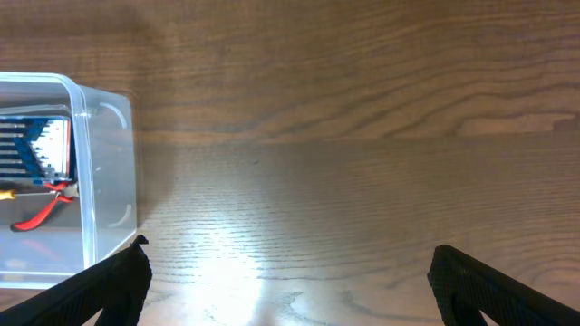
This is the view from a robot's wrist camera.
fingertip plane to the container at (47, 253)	8.1 inches
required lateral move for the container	left
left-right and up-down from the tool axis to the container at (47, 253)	left 11.7 inches; down 7.1 inches
